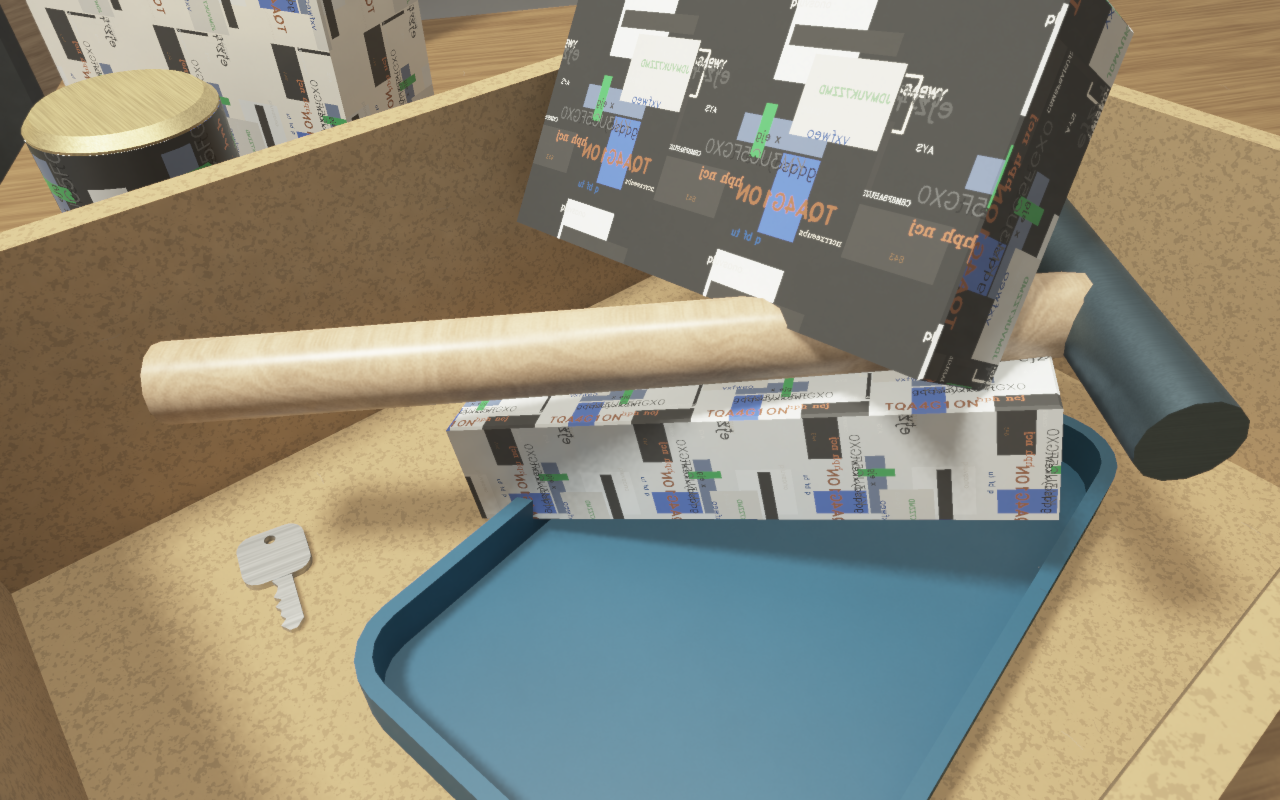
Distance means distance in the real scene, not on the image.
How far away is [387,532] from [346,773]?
0.09 meters

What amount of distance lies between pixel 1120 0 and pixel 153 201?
78.2 cm

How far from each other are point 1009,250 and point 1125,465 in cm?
16.4

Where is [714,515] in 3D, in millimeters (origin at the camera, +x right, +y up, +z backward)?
(24, -38, -286)

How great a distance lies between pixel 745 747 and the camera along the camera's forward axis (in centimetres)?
25.4

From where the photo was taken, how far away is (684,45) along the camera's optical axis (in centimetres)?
28.0

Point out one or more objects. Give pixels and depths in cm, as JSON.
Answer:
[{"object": "tray", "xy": [715, 649], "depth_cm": 27.8}, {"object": "hammer", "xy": [710, 347], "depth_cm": 24.5}]

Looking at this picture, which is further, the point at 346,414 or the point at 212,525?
the point at 346,414

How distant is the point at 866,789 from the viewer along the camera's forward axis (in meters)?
0.24

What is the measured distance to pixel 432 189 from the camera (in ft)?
1.07

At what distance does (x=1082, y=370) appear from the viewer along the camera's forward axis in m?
0.24

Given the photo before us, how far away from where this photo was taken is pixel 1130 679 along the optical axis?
0.27m

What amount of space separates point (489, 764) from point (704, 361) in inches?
5.17

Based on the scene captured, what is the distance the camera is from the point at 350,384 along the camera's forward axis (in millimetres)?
249

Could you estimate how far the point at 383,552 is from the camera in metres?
0.31

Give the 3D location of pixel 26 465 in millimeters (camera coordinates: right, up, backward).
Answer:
(-198, -21, -281)

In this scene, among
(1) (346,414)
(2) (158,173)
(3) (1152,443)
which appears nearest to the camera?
(3) (1152,443)
